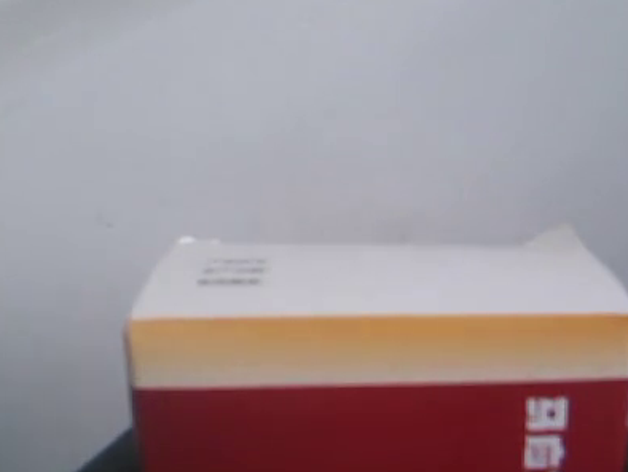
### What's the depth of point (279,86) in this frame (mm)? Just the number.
176

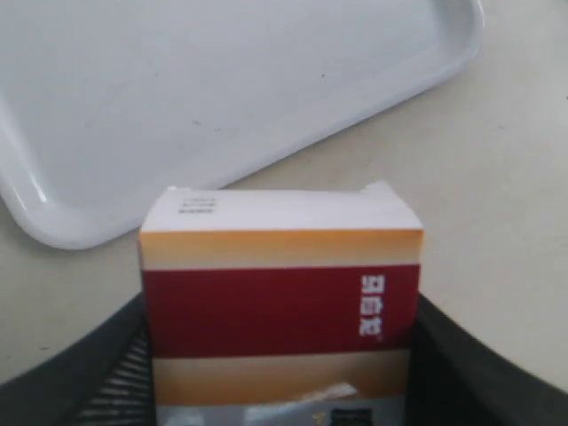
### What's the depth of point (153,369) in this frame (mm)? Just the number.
95

